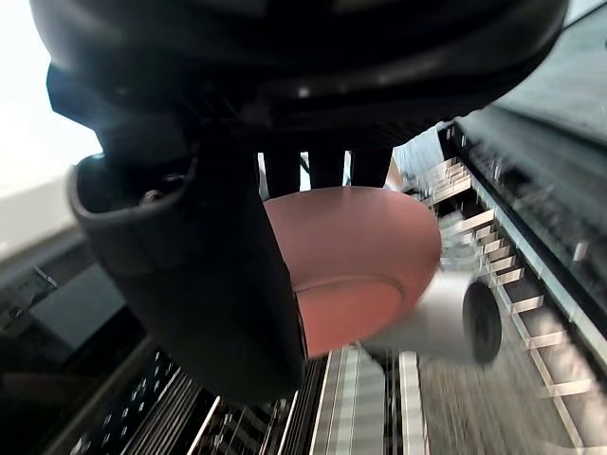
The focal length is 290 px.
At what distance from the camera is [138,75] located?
4.6 centimetres

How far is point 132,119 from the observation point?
2.01 inches

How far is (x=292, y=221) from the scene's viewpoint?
11.4 cm

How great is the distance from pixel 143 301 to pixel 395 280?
12.1 cm

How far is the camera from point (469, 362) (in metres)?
0.210

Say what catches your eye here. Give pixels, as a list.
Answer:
- grey cup (454, 322)

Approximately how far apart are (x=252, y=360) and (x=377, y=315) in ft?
0.410

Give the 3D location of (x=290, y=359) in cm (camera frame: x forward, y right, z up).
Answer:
(7.7, -0.5, -3.5)

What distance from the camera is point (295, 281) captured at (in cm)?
11.8

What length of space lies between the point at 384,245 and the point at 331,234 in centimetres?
3.2

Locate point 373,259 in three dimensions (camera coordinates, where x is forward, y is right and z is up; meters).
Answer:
(0.118, 0.027, -0.012)

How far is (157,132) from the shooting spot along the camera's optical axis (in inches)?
2.08

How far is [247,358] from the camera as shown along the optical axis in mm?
71

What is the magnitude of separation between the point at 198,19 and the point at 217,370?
0.072 metres

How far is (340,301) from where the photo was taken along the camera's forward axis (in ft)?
0.465

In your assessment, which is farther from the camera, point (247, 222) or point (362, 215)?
point (362, 215)

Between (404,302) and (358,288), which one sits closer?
(358,288)

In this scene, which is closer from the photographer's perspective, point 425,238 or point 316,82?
point 316,82
